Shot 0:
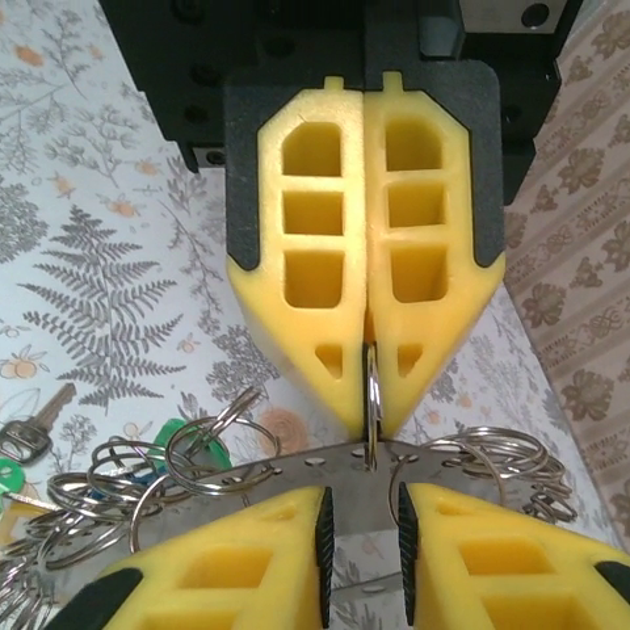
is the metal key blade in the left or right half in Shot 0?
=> left
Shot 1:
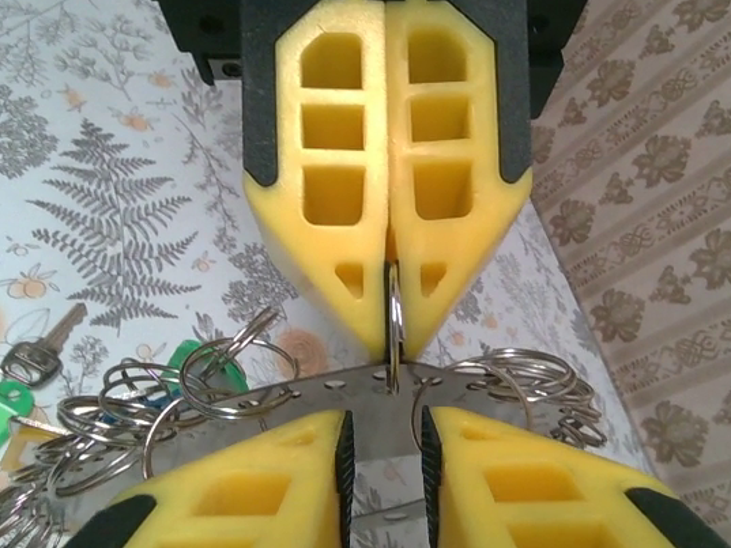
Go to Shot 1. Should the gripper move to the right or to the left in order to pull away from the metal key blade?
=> right
